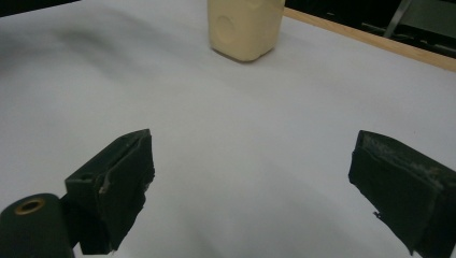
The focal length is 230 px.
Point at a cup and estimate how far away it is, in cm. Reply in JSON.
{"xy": [245, 24], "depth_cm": 27.3}
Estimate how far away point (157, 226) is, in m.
0.17
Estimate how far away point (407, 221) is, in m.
0.07
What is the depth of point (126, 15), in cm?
42.0
